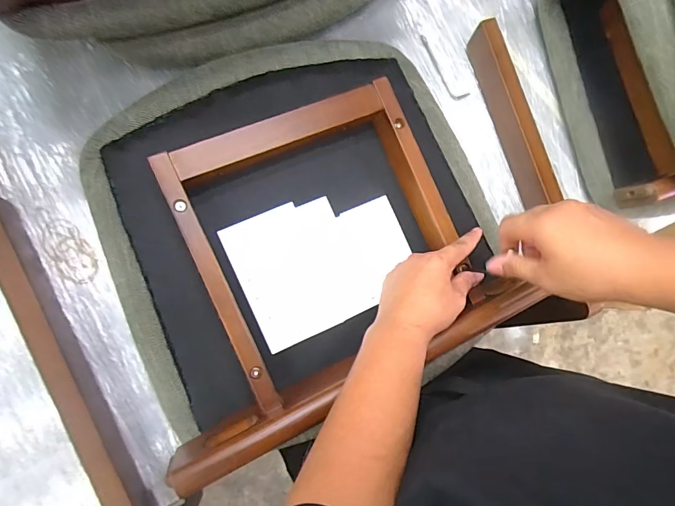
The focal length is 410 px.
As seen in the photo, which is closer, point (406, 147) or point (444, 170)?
point (406, 147)

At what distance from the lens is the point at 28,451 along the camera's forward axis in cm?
45.8

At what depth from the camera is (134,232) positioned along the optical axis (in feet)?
1.52

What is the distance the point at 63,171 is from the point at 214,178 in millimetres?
187

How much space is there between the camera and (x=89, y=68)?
518 millimetres

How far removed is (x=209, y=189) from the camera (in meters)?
0.46

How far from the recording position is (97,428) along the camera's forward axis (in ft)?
1.39

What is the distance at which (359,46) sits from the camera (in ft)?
1.77

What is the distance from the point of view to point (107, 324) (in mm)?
479

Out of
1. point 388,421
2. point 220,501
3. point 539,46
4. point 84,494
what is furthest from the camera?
point 220,501

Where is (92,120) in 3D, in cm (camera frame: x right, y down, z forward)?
(-30.1, -16.2, 51.0)

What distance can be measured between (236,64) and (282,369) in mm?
367

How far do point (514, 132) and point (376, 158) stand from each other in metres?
0.25

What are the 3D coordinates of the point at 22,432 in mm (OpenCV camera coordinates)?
(-353, 201, 454)

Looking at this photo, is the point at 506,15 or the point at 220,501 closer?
the point at 506,15

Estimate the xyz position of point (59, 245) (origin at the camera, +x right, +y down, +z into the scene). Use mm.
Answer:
(-323, -8, 476)

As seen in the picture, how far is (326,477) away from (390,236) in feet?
0.98

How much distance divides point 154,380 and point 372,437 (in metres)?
0.27

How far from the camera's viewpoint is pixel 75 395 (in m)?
0.42

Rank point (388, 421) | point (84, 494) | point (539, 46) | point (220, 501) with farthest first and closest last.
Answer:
point (220, 501)
point (539, 46)
point (84, 494)
point (388, 421)

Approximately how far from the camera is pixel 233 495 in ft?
4.04

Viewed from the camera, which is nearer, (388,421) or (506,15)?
(388,421)

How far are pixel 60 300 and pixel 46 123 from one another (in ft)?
0.70
